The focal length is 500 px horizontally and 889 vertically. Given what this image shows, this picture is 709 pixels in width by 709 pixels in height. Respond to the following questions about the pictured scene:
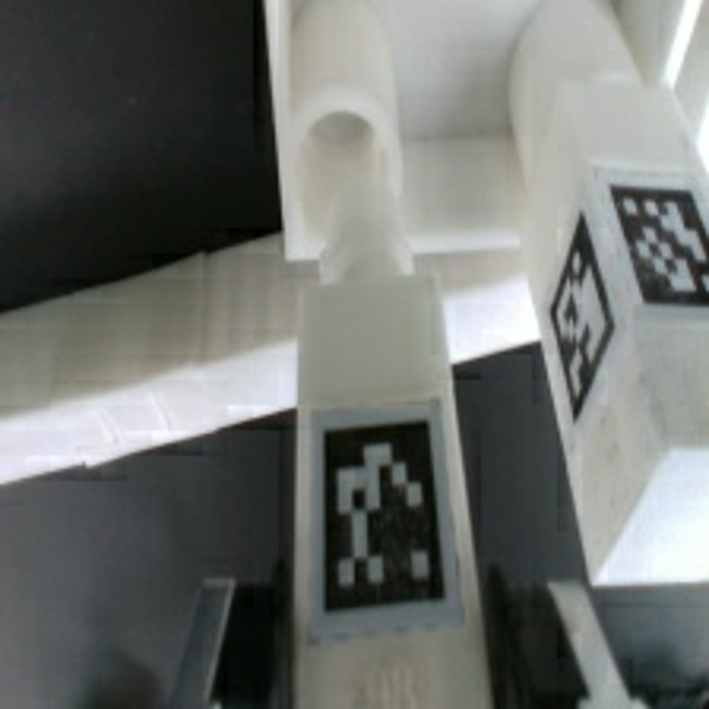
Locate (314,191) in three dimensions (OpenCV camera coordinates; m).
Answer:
(-0.013, -0.026, 0.146)

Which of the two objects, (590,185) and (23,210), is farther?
(23,210)

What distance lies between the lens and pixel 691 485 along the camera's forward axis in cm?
9.9

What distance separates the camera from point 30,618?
0.300 metres

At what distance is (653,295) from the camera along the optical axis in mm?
106

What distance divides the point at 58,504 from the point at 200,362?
13.5 centimetres

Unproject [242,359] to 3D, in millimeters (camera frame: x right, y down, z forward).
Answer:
(-39, 2, 164)

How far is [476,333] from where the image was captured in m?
0.166

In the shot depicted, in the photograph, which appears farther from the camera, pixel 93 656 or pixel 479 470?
pixel 93 656

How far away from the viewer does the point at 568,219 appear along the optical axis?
0.130 m

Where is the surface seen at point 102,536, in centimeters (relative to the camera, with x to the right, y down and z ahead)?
(-13.5, 5.6, 26.5)

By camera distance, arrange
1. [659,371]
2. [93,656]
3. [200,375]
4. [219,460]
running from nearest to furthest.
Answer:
[659,371] < [200,375] < [219,460] < [93,656]

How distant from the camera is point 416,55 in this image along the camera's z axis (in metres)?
0.151

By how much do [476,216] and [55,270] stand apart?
14.9 cm

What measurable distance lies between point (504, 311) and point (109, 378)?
13.2 centimetres

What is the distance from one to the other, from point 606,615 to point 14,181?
37.8 centimetres

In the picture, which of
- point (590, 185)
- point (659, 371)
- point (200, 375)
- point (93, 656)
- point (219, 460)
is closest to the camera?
point (659, 371)

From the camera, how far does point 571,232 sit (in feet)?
0.419

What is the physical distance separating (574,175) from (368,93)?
5.4 cm

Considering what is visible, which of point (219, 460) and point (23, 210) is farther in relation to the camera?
point (219, 460)

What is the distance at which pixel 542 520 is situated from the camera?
0.947ft

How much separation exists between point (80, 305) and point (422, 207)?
0.410 ft

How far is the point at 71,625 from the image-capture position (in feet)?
1.008
